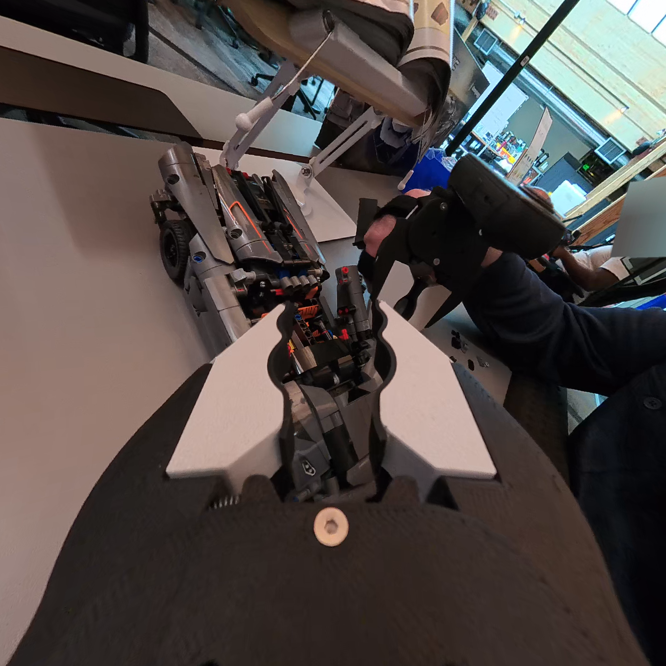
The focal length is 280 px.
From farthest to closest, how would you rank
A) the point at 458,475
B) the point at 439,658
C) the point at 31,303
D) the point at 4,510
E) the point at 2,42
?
the point at 2,42
the point at 31,303
the point at 4,510
the point at 458,475
the point at 439,658

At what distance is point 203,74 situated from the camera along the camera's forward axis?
2.178m

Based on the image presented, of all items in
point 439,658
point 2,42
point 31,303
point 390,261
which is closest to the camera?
point 439,658

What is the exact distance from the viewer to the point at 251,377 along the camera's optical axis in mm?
87

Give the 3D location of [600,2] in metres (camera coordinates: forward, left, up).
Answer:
(3.876, -3.717, 4.583)

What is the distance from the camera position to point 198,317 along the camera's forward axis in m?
0.211

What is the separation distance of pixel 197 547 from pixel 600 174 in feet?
23.635

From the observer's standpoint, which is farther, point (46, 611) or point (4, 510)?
point (4, 510)

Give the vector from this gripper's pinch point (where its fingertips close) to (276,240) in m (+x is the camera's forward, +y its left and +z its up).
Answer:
(0.053, 0.042, 0.052)

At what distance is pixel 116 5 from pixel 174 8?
2931 millimetres

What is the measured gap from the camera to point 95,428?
5.86 inches

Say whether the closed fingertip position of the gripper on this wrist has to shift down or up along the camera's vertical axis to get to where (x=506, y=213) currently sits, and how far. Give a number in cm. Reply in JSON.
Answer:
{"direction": "up", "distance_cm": 4.7}

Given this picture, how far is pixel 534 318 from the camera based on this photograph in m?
0.396

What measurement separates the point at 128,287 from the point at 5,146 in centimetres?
14.9

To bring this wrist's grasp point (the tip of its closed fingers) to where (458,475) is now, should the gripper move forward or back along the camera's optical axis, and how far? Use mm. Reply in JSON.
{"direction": "back", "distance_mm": 91}

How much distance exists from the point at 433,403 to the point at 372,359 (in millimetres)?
137

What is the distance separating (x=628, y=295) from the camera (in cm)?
163.3

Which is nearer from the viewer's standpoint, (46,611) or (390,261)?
(46,611)

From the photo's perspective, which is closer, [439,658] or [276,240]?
[439,658]

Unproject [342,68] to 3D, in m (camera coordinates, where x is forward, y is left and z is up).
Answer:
(0.224, -0.008, 0.212)

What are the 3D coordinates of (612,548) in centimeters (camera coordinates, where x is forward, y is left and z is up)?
(29.3, -29.3, -22.6)

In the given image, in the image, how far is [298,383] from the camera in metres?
0.179

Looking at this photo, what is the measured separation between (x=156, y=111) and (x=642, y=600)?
0.734 meters

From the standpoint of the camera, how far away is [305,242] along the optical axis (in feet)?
0.728

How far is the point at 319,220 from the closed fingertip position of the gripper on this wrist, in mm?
284

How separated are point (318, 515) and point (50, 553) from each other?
0.149 meters

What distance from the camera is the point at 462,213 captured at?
22.2cm
